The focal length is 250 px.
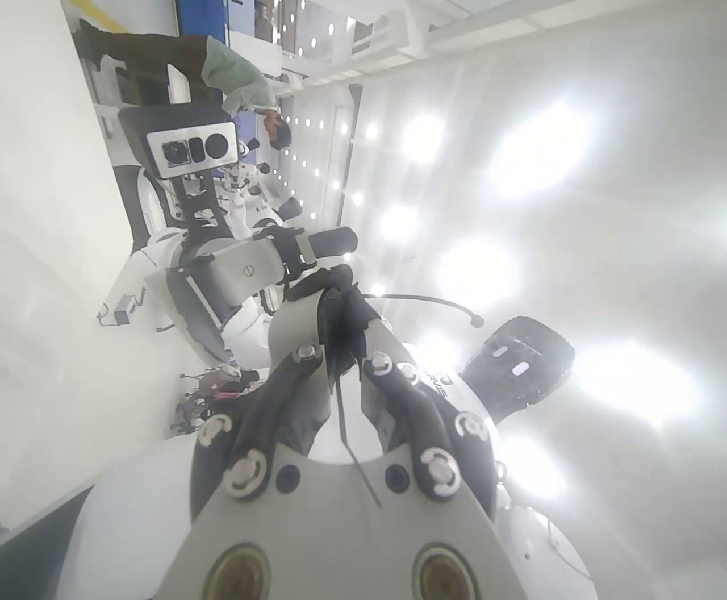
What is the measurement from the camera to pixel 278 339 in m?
0.11

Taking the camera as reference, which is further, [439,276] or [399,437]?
[439,276]

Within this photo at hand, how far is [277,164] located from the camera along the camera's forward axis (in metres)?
6.67

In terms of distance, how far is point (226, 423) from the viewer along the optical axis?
7.2 cm

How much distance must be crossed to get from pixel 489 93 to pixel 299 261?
4.42 metres

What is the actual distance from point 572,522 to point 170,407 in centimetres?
452.1

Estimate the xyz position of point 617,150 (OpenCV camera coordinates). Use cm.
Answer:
(240.6, -132.7, 227.7)

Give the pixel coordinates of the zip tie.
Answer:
(341,415)

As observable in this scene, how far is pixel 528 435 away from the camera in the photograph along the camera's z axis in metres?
3.00

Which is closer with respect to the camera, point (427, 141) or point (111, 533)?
point (111, 533)

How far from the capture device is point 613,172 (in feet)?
7.56

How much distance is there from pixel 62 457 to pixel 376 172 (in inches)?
214.05

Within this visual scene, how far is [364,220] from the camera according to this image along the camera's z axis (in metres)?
5.49

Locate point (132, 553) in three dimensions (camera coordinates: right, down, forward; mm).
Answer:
(-241, 283, 280)

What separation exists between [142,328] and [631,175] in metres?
4.61

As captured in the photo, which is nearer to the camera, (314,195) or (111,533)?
(111,533)

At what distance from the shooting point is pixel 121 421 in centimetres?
187.3

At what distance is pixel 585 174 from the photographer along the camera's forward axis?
2.48 meters
